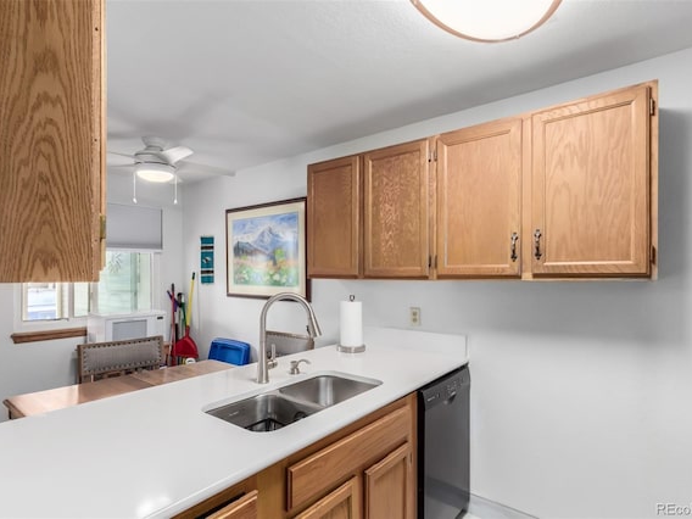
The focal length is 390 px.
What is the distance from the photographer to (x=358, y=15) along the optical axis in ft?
4.61

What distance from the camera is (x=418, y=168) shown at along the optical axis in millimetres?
2040

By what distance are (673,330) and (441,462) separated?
45.7 inches

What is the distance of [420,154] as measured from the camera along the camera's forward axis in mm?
2031

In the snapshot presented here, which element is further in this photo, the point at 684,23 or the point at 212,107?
the point at 212,107

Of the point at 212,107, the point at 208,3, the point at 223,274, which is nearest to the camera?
the point at 208,3

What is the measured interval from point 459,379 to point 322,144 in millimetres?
1861

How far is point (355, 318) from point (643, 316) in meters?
1.42

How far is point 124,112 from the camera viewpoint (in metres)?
2.29

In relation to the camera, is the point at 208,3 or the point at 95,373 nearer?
the point at 208,3

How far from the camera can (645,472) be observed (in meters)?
1.74

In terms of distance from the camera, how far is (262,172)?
350cm

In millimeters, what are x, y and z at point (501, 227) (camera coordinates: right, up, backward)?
(704, 146, -1793)

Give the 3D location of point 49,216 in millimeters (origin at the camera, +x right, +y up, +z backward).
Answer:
(-440, 64, -585)

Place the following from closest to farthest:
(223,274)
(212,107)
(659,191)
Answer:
1. (659,191)
2. (212,107)
3. (223,274)

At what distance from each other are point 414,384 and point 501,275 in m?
0.63

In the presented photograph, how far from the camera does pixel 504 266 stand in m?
1.78

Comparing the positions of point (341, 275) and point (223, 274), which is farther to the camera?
point (223, 274)

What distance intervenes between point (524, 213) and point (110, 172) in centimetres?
358

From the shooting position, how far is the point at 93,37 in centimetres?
63

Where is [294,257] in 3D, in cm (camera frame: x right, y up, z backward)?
(-42, 1, -320)

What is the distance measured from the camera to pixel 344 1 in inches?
52.6

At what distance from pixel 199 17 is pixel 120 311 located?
3293 millimetres
